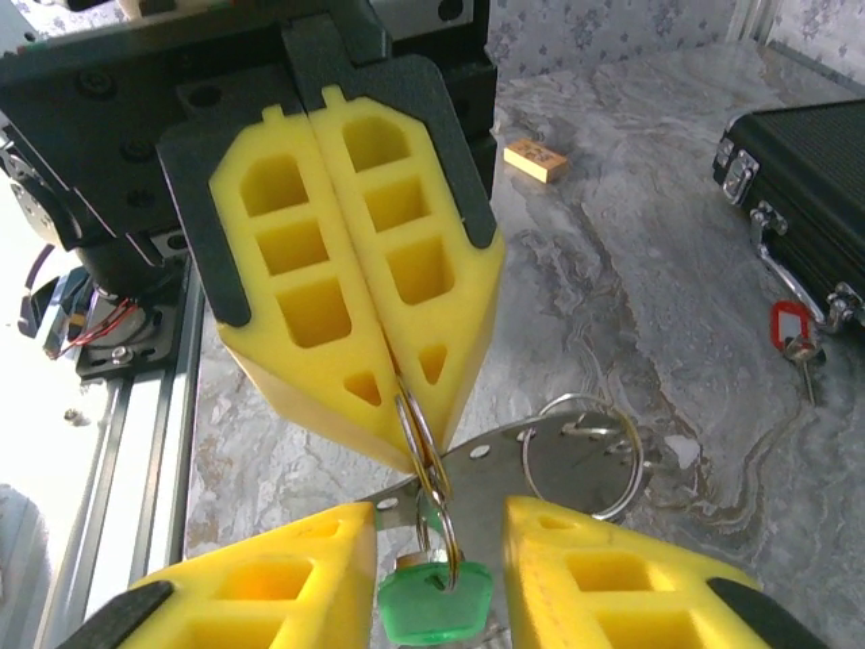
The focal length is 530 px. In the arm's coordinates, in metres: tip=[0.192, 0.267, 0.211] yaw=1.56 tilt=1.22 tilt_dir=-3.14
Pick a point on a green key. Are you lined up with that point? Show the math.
Green key: at (422, 614)
Spot straight below the gripper: (442, 547)
Gap right in the picture: about -0.005 m
Gap up in the picture: about -0.008 m
Picture right, in the arm's axes = (cos(yaw), sin(yaw)) = (cos(1.56), sin(1.56)) = (0.011, 1.000)
Picture up, in the arm's axes = (-sin(yaw), cos(yaw)) = (-1.000, 0.011)
Move = gap right * picture right + gap up * picture up = -0.005 * (0.011, 1.000) + (-0.008) * (-1.000, 0.011) = (0.008, -0.005) m
New position = tip + move = (0.192, 0.267) + (0.008, -0.005) = (0.200, 0.262) m
Length of the move = sqrt(0.008^2 + (-0.005)^2) = 0.009 m
Lined up (within 0.02 m)? 0.009 < 0.02, so yes
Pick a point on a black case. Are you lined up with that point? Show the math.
Black case: at (788, 162)
Spot straight below the gripper: (442, 547)
Gap right in the picture: about 0.258 m
Gap up in the picture: about 0.313 m
Picture right, in the arm's axes = (cos(yaw), sin(yaw)) = (cos(1.56), sin(1.56)) = (0.011, 1.000)
Picture up, in the arm's axes = (-sin(yaw), cos(yaw)) = (-1.000, 0.011)
Move = gap right * picture right + gap up * picture up = 0.258 * (0.011, 1.000) + 0.313 * (-1.000, 0.011) = (-0.310, 0.261) m
New position = tip + move = (0.192, 0.267) + (-0.310, 0.261) = (-0.118, 0.528) m
Length of the move = sqrt((-0.310)^2 + 0.261^2) = 0.405 m
Lined up (within 0.02 m)? 0.405 >= 0.02, so no
